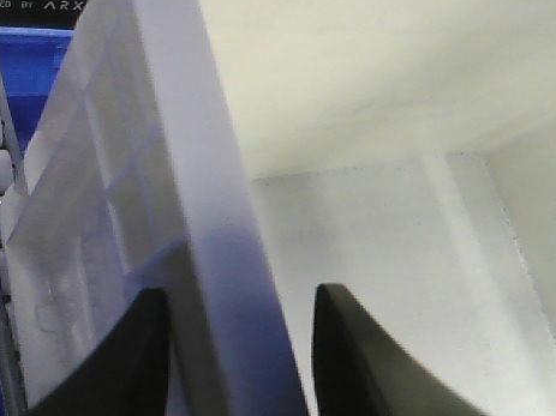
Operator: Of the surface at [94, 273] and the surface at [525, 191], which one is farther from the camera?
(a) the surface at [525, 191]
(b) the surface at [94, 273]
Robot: (a)
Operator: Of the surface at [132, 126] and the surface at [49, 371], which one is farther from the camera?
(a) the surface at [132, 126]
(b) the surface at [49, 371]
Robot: (b)
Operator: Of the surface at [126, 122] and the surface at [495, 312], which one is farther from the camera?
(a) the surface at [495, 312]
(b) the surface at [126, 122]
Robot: (a)
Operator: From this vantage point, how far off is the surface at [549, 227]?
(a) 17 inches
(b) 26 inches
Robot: (a)
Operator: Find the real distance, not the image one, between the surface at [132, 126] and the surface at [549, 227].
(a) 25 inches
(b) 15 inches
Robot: (b)
